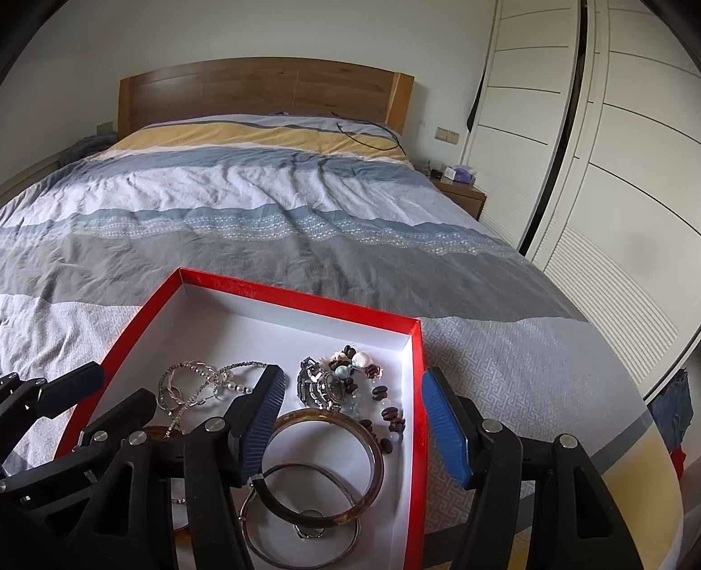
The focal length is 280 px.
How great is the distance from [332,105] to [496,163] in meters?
0.98

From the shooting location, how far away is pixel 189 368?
0.566 feet

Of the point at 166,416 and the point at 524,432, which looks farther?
the point at 524,432

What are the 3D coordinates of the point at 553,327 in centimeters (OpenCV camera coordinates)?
(25.6, 5.0, 27.9)

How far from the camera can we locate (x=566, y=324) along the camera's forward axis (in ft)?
0.95

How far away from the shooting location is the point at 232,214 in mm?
397

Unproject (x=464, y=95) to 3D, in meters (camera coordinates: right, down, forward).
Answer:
(0.734, -1.252, 1.399)

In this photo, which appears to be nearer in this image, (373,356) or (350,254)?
(373,356)

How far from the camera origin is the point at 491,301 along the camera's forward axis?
0.31 m

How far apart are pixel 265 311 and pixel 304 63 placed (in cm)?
158.6

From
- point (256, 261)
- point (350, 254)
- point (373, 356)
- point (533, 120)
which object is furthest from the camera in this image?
point (533, 120)

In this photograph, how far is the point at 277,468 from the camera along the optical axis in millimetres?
133

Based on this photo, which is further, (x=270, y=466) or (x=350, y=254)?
(x=350, y=254)

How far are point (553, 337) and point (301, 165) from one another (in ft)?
2.42

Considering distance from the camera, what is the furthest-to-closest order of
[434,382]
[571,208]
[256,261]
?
[571,208], [256,261], [434,382]

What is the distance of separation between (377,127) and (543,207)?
899 millimetres

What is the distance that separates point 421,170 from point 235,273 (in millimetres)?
1502

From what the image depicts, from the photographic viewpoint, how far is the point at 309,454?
0.14m

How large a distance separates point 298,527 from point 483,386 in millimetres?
173

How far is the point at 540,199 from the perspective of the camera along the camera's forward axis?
40.84 inches

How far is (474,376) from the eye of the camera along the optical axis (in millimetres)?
206

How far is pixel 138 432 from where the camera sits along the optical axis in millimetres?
59

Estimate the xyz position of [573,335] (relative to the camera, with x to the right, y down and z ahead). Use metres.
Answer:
(0.293, 0.062, 0.274)
